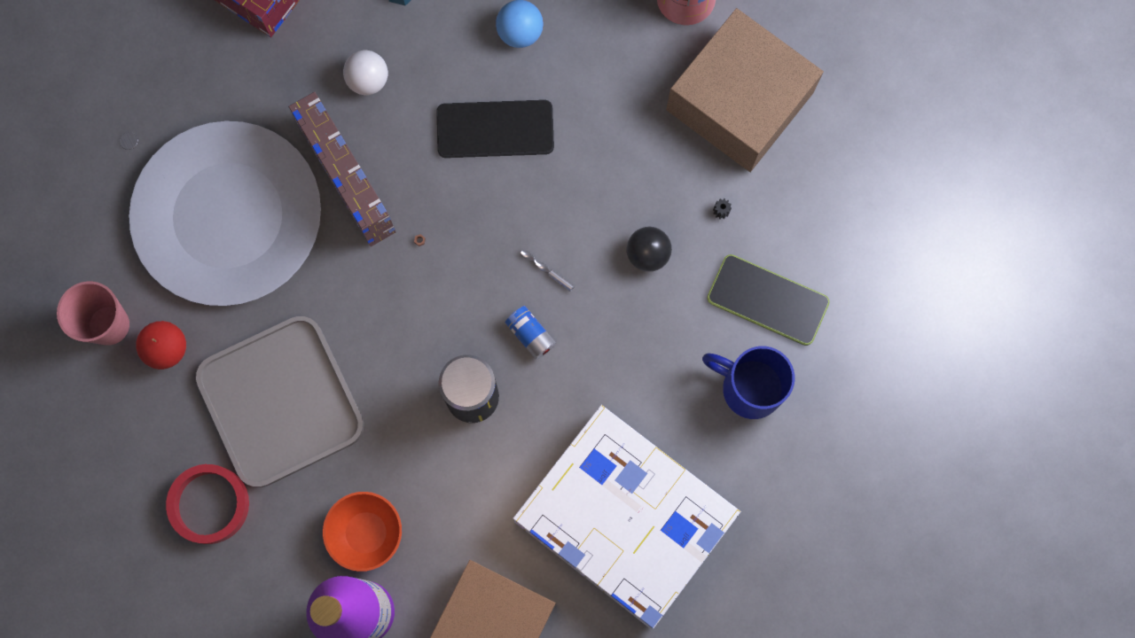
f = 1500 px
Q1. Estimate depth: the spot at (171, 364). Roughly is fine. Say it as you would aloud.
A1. one hundred eighty-four centimetres

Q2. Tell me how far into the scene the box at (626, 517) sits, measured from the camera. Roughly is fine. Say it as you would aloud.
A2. one hundred seventy-seven centimetres

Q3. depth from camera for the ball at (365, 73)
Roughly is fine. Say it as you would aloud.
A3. one hundred eighty-nine centimetres

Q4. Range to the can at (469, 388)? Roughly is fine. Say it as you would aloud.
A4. one hundred seventy-five centimetres

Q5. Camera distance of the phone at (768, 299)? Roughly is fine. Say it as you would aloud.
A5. one hundred eighty-eight centimetres

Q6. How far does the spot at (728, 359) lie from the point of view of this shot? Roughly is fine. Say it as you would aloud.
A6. one hundred eighty centimetres

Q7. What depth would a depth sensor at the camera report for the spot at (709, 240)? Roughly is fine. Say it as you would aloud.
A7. one hundred ninety-one centimetres

